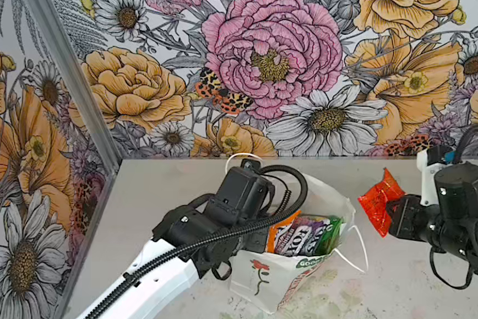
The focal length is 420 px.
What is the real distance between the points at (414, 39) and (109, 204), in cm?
89.4
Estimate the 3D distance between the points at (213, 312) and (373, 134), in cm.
65.9
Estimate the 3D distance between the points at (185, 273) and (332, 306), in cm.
52.9
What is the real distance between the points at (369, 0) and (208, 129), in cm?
54.2
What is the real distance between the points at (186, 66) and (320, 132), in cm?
39.9
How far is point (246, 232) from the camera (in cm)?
60.7
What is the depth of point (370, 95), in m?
1.102
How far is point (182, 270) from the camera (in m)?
0.481
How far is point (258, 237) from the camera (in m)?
0.683
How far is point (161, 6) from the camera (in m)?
0.918
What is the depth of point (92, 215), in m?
1.152
